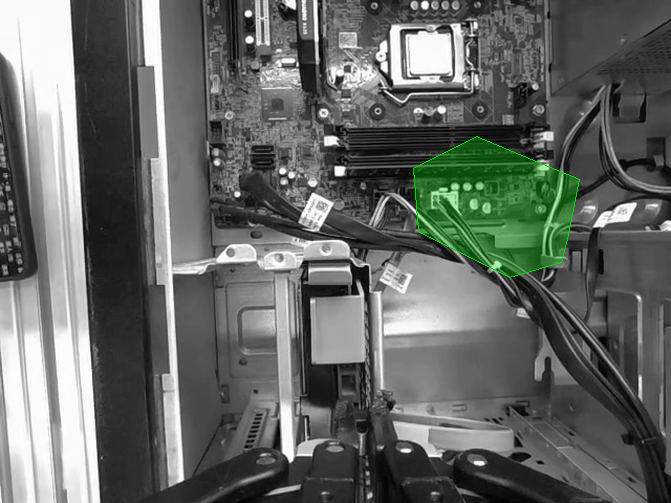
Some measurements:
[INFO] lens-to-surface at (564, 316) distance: 9.1 inches
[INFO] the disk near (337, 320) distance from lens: 6.3 inches
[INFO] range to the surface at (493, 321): 12.7 inches
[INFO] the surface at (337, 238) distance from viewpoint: 9.3 inches
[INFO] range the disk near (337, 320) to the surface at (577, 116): 10.6 inches
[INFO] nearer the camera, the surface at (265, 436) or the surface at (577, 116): the surface at (265, 436)
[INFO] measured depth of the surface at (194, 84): 10.5 inches
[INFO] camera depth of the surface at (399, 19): 11.6 inches
